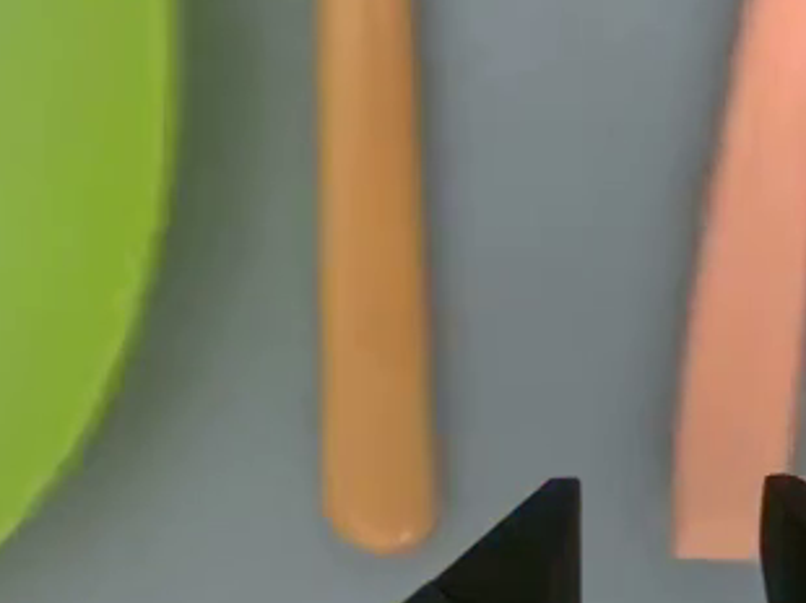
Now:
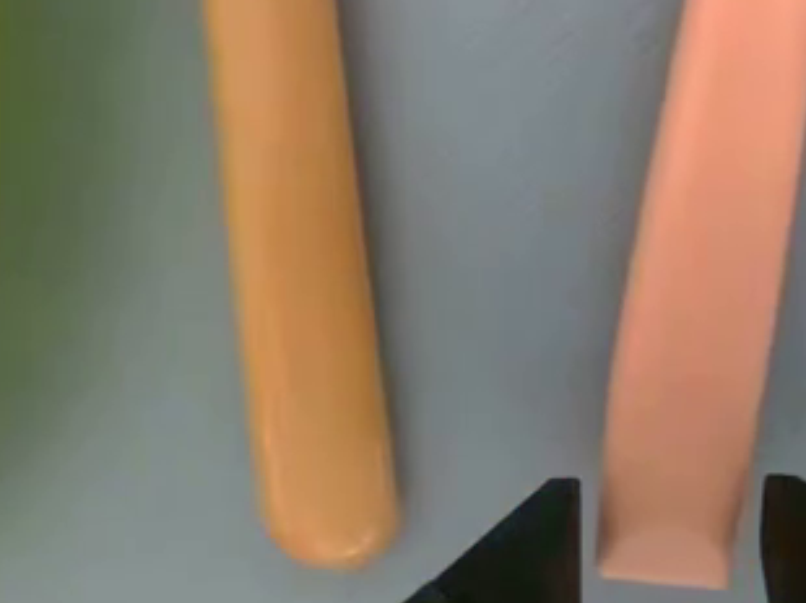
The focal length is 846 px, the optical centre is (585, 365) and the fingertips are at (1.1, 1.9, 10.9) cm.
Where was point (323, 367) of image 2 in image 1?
[386, 388]
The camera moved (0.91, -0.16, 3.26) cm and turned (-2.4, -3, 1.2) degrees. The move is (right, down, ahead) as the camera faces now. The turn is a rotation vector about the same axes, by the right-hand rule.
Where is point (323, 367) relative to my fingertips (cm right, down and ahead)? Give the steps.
Match in image 1: (386, 388)
Lens distortion: small
With the camera's turn undone = (386, 388) rotated by (2.4, 3, -1.2) degrees = (432, 356)
Disparity in x = 432 - 323 = 109 px
Pixels from centre = 432 - 585 = -153 px
Depth = (focal length * move right - pixels from centre * move ahead) / disparity = (846 * 0.91 - (-153) * 3.26) / 109 = (769.86 - (-498.78)) / 109 = 1268.64 / 109 = 11.6 cm
Right of the camera = (x - centre x) * depth / focal length = (323 - 585) * 11.6 / 846 = -3.6 cm
Down from the camera = (y - centre y) * depth / focal length = (367 - 365) * 11.6 / 846 = 0.0 cm
Offset = (right, down, depth) - fingertips = (-3.6, 0.0, 11.6) - (1.1, 1.9, 10.9) = (-4.7, -1.9, 0.7) cm
Is that point where the fingertips would close? maybe
